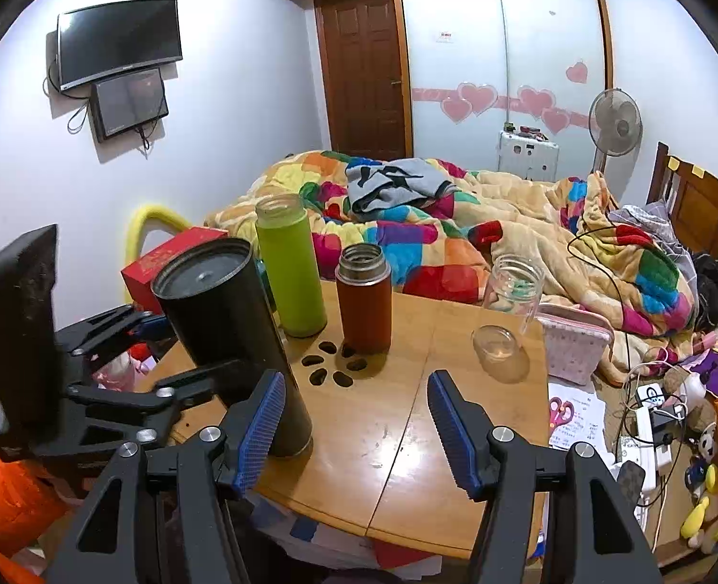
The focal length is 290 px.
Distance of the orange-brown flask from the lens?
0.305 m from the camera.
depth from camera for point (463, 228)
Point (463, 228) sits about 0.723 m away.
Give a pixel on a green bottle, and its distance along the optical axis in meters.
(291, 269), 0.329 m
